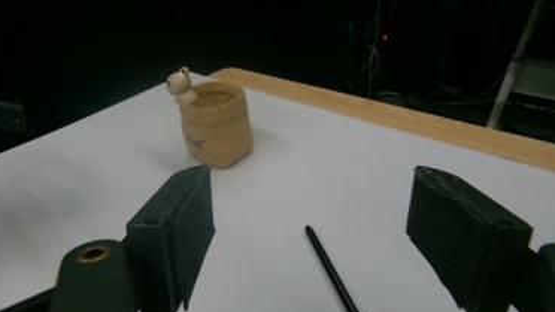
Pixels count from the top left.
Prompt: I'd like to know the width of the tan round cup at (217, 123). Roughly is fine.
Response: 3 in wide.

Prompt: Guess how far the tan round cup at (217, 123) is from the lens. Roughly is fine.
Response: I'd say 13 in.

